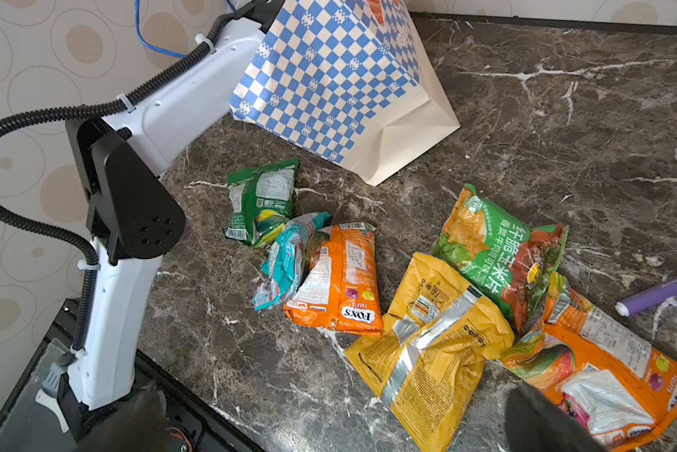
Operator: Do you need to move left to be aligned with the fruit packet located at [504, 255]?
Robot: No.
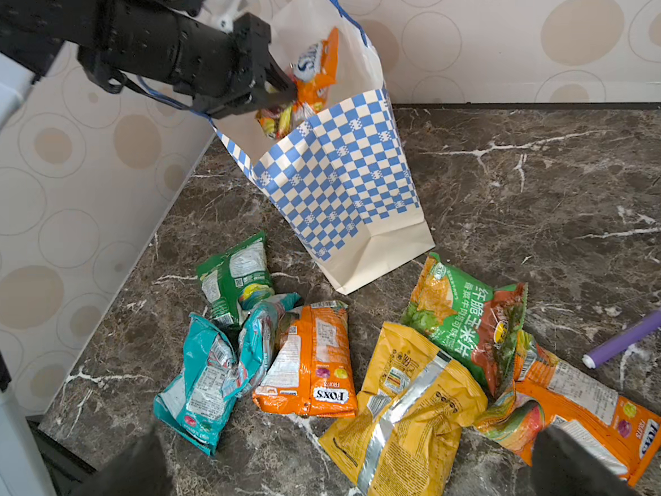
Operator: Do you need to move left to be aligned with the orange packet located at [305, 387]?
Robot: Yes.
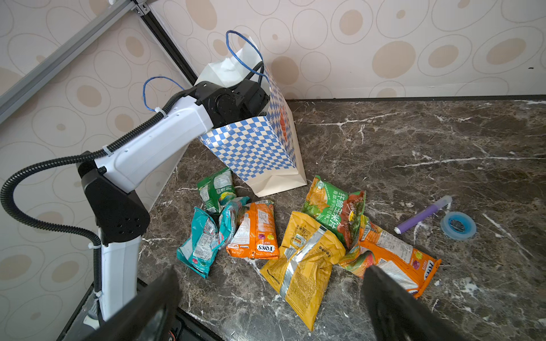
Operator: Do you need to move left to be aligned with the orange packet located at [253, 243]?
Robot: Yes.
